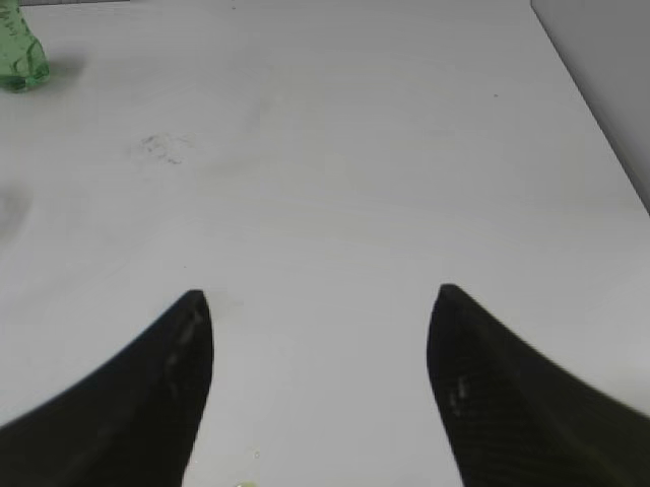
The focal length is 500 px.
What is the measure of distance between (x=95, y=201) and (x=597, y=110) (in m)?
0.496

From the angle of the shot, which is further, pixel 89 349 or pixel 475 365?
pixel 89 349

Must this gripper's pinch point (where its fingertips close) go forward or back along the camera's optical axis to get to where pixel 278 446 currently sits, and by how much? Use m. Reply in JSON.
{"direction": "forward", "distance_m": 0.193}

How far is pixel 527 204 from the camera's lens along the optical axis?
1.399 feet

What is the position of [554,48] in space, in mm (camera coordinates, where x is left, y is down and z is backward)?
(-251, -196, -557)

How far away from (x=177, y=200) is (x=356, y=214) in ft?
0.515

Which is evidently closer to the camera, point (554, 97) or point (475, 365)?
point (475, 365)

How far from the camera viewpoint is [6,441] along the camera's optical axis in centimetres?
6.2

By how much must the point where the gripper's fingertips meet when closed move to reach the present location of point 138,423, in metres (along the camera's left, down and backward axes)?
(0.025, 0.002, 0.051)

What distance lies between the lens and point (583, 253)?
1.300 ft

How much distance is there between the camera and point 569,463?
64mm

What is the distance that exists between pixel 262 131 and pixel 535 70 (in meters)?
0.298

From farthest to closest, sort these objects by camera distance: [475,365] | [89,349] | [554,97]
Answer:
[554,97] > [89,349] > [475,365]

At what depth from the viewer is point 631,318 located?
363 millimetres

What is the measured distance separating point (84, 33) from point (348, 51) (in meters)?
0.313

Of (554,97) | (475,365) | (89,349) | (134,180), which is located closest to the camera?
(475,365)

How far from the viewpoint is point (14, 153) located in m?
0.473

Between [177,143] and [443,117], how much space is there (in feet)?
0.855

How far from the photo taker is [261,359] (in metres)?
0.347

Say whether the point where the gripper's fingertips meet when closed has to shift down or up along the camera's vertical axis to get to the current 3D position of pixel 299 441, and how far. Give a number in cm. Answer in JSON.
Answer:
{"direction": "down", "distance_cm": 11.1}

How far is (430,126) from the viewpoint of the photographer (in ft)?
1.598

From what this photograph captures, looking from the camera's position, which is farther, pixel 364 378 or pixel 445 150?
pixel 445 150

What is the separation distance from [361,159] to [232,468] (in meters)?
0.275

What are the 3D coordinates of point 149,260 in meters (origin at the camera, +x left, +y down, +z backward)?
(0.141, 0.028, -0.397)

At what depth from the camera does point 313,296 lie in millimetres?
376

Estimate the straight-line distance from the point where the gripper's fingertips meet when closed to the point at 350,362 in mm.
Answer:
236

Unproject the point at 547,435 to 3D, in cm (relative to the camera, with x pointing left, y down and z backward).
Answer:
(-3.0, 2.9, -6.9)
